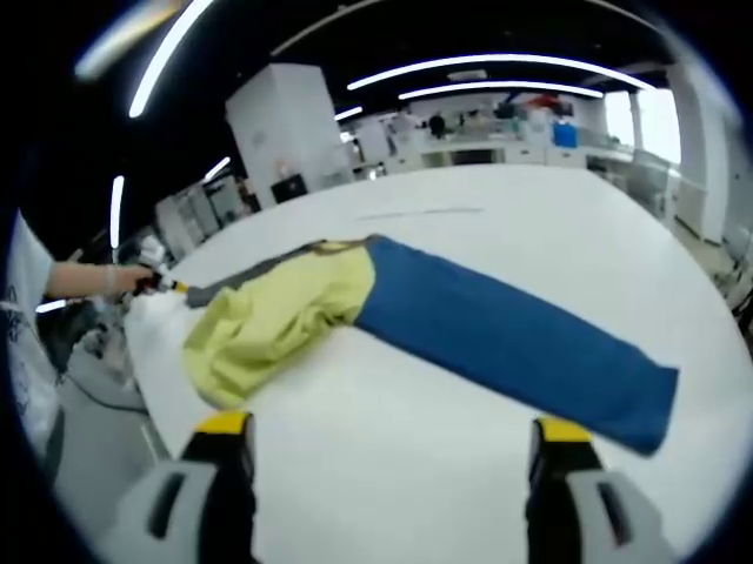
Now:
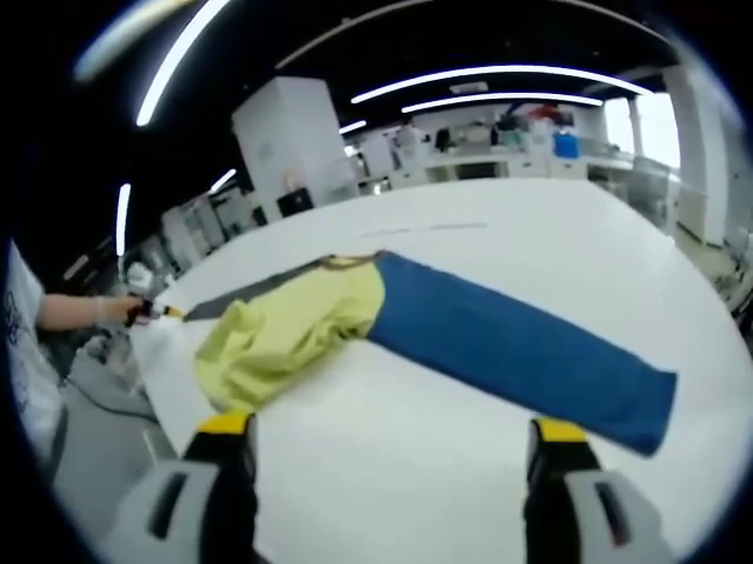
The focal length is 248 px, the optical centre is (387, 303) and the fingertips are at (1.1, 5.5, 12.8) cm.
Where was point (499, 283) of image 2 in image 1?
[494, 269]
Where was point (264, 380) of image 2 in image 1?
[249, 369]
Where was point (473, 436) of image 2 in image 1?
[467, 430]
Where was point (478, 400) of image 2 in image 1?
[472, 392]
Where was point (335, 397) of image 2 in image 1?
[321, 386]
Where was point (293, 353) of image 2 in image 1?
[278, 341]
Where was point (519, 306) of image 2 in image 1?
[515, 293]
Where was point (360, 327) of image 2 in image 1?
[348, 313]
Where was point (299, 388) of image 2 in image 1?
[285, 376]
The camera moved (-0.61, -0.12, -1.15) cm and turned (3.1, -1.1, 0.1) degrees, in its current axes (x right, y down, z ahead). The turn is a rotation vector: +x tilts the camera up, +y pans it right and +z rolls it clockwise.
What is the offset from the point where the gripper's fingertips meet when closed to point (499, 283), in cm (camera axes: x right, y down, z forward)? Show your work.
Same point in image 1: (494, 269)
Lens distortion: small
Without the rotation = (494, 269) rotated by (-3.1, 1.1, -0.1) degrees = (499, 282)
Parallax in y = 282 - 283 = -1 px, too small to triangulate
Depth by eye ~ 28.2 cm
Right of the camera ~ 13.7 cm
Down from the camera ~ -2.5 cm
Offset = (right, down, depth) - fingertips = (13.7, -2.5, 28.2) - (1.1, 5.5, 12.8) = (12.6, -8.0, 15.4) cm
Between the fingers? no
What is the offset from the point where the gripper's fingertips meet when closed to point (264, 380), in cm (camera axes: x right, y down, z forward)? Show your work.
Same point in image 1: (249, 369)
Lens distortion: too large to triangulate
Depth by eye ~ 22.4 cm
Right of the camera ~ -12.8 cm
Down from the camera ~ 7.9 cm
Offset = (right, down, depth) - fingertips = (-12.8, 7.9, 22.4) - (1.1, 5.5, 12.8) = (-13.9, 2.4, 9.6) cm
Between the fingers? no
